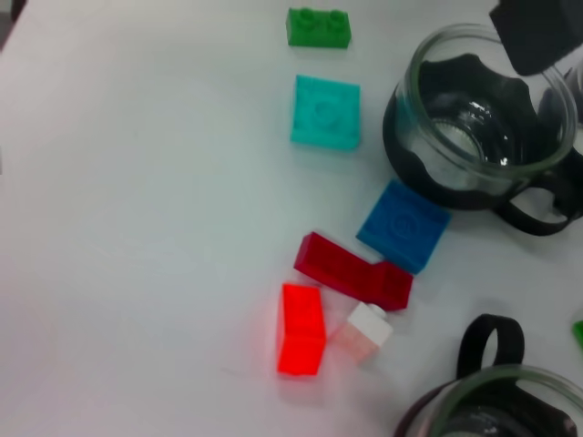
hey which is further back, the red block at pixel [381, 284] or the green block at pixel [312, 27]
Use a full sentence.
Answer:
Ranking the red block at pixel [381, 284] and the green block at pixel [312, 27] by depth, the farther comes out as the green block.
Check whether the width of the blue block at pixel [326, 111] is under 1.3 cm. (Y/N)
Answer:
N
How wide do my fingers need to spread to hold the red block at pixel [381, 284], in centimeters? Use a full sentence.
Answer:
In reality, the red block at pixel [381, 284] is 1.7 cm wide.
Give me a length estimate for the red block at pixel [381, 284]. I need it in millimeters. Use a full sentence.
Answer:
The actual length of the red block at pixel [381, 284] is close to 50 mm.
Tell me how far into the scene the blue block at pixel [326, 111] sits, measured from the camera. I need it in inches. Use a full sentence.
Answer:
From the lens, the blue block at pixel [326, 111] is about 10.5 in away.
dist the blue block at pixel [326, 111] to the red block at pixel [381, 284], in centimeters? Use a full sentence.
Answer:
The 3D distance between the blue block at pixel [326, 111] and the red block at pixel [381, 284] comes to 9.0 cm.
